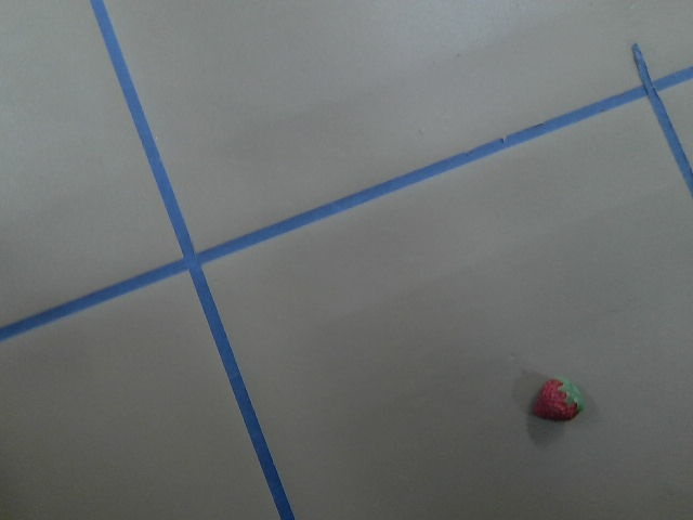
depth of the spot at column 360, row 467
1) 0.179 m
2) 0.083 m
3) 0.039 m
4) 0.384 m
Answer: 4
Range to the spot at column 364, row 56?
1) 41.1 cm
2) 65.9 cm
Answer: 1
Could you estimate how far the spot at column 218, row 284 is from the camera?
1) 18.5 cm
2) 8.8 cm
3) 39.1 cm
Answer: 3
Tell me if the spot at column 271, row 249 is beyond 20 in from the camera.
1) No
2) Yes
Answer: 1
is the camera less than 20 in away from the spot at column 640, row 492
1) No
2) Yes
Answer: 2
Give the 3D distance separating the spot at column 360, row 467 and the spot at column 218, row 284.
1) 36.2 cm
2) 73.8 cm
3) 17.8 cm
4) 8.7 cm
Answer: 3
